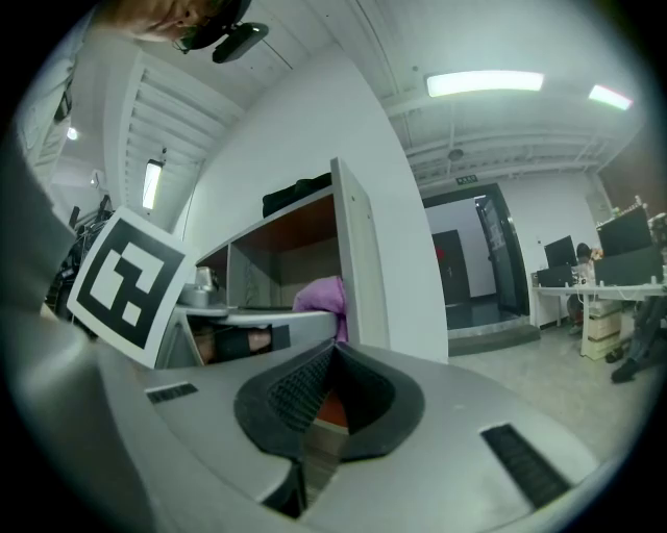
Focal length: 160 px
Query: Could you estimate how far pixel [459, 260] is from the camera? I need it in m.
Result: 2.678
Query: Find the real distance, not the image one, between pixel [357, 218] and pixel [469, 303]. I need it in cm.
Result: 358.5
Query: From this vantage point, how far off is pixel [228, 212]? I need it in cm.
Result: 63.3
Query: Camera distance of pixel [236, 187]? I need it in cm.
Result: 64.0
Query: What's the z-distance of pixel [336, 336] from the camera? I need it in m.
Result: 0.145
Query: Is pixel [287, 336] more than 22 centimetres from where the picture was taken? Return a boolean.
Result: false
